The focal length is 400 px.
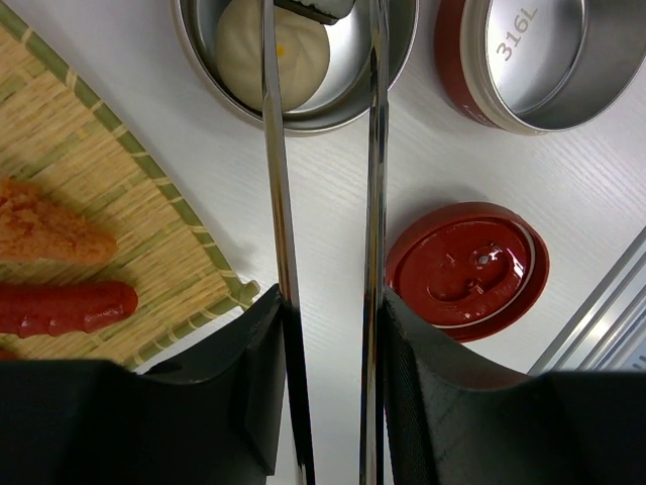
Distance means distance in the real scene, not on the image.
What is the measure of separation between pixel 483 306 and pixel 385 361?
0.218 m

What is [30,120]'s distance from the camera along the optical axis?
20.3cm

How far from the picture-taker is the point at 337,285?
294mm

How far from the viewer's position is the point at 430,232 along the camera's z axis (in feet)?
0.881

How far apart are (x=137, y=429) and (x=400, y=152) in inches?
9.79

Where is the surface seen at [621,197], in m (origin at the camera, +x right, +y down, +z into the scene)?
(0.248, -0.038, 0.330)

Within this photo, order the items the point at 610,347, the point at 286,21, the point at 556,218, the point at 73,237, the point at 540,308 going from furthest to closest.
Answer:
the point at 610,347 → the point at 540,308 → the point at 556,218 → the point at 73,237 → the point at 286,21

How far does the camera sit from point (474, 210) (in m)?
0.260

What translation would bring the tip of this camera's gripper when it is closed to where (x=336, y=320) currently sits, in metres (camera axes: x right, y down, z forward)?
(0.006, 0.041, 0.156)

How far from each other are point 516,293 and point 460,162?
111 millimetres

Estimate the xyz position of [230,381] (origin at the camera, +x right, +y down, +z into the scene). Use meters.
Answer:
(-0.017, 0.024, 0.068)

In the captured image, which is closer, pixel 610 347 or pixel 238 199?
pixel 238 199

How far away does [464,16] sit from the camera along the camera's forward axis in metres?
0.203

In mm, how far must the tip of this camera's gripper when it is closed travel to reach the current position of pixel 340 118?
100

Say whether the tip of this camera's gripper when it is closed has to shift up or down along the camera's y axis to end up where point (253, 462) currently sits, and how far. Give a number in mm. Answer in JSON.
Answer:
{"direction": "down", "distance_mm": 28}

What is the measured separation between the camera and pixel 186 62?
8.57 inches

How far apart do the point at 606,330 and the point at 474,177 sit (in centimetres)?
23.7

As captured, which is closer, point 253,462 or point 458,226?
point 253,462

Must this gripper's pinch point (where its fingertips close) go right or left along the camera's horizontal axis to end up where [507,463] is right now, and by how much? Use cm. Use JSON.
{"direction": "right", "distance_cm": 1.8}

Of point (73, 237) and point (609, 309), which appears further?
point (609, 309)

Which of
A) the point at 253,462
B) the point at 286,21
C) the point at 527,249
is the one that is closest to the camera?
the point at 253,462

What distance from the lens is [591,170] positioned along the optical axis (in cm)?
31.2

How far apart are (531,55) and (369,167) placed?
12.8 cm

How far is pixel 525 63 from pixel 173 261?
261mm

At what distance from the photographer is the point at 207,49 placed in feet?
0.657

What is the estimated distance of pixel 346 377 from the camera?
1.077 feet

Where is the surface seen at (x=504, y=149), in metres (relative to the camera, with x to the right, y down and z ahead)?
(0.128, -0.068, 0.286)
